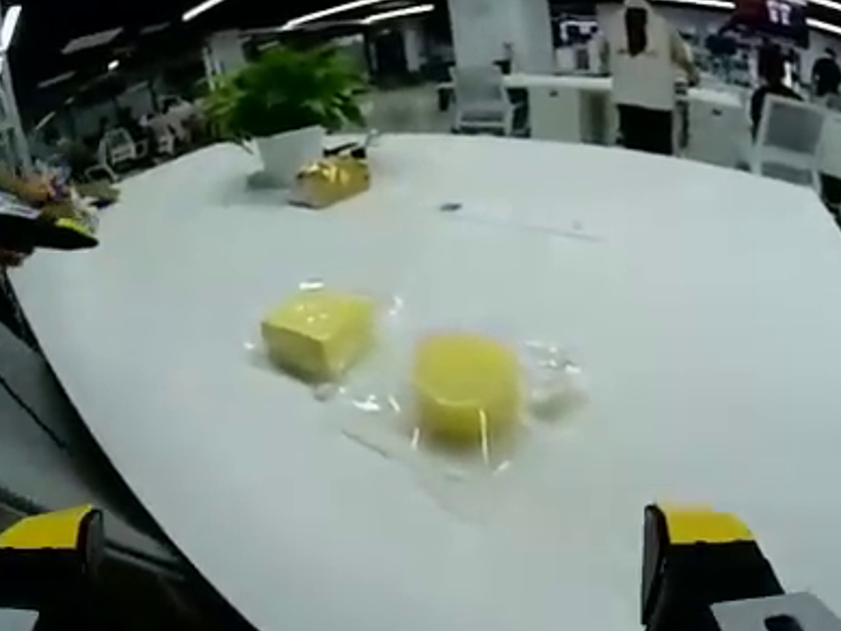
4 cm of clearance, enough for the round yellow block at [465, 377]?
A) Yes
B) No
B)
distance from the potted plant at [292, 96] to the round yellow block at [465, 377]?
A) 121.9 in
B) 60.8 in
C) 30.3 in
C)
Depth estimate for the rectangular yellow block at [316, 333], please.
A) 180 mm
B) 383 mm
B)
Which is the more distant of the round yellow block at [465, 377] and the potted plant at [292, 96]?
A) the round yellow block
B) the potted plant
B)
